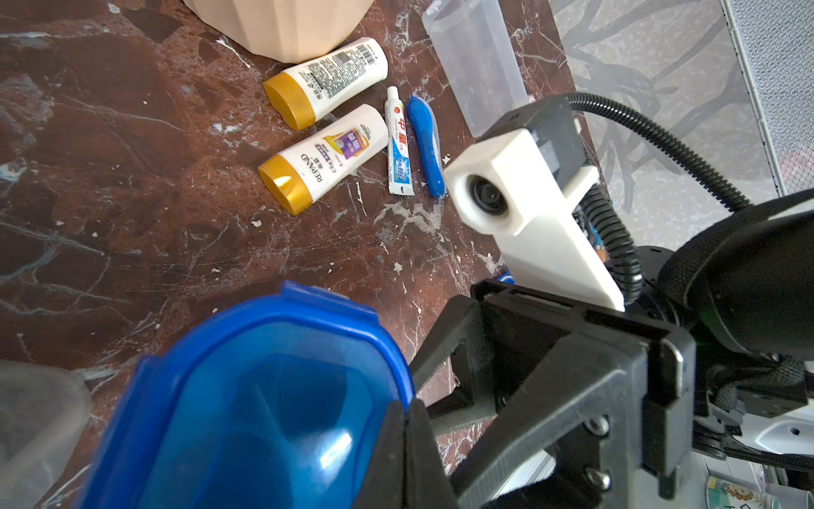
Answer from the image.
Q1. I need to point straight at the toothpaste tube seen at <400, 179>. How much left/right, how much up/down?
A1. left: 0.4 centimeters; up: 2.0 centimeters

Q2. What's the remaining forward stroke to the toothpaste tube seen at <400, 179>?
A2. about 23.0 centimeters

